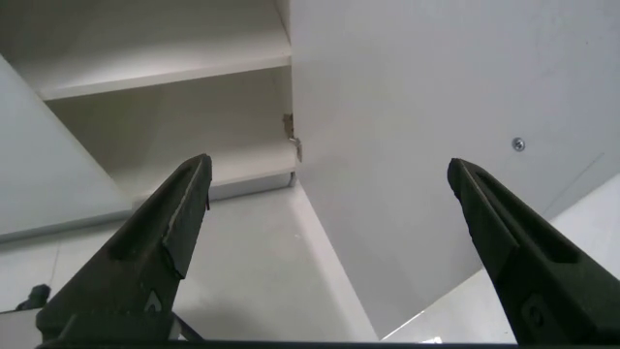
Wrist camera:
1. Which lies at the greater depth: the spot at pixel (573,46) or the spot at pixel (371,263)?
the spot at pixel (371,263)
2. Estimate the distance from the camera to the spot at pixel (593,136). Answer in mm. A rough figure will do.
142 millimeters
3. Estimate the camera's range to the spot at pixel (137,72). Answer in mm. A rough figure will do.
469 millimeters
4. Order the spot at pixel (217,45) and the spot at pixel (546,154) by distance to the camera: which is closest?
the spot at pixel (546,154)
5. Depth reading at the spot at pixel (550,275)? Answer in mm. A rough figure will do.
72 millimeters
